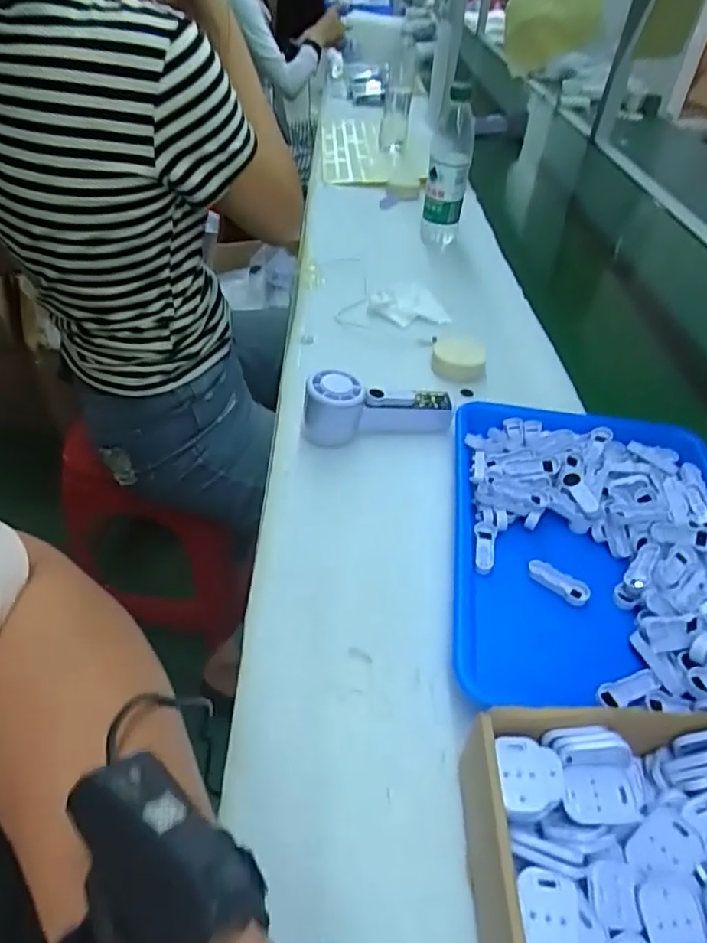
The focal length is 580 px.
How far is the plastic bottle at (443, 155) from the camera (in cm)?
92.5
